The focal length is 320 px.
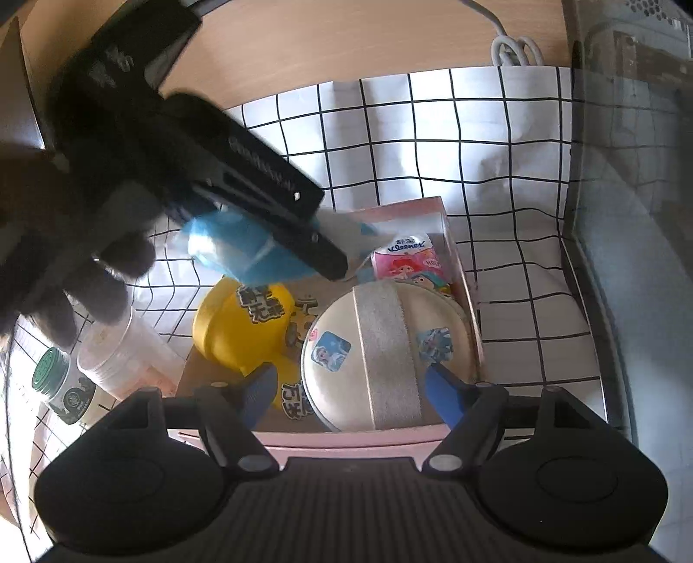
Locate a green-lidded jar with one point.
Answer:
[61, 383]

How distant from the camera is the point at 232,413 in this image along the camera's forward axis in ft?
0.24

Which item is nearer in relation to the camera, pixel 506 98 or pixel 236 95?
pixel 506 98

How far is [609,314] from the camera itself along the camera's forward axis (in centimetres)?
16.1

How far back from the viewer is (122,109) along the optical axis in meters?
0.08

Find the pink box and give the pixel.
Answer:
(443, 222)

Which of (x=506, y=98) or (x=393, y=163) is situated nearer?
(x=506, y=98)

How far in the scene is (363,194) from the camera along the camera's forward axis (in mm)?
314

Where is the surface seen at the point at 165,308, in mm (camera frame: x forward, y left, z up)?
(379, 245, -21)

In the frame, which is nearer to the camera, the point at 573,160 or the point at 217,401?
the point at 217,401

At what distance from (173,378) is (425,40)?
0.36m

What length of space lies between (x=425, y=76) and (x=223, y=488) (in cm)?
30.4

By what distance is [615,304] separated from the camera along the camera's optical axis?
0.508 ft

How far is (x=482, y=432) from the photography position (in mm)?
66

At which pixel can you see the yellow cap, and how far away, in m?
[240,322], 0.193 m

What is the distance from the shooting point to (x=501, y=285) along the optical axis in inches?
10.05

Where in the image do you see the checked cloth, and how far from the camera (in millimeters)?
[497,142], 226 millimeters

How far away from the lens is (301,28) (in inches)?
8.81

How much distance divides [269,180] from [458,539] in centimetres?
13.5

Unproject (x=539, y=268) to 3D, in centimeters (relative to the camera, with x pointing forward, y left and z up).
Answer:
(25.0, -16.7, 2.1)

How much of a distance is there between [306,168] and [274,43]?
139 millimetres

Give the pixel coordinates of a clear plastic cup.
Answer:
[118, 353]
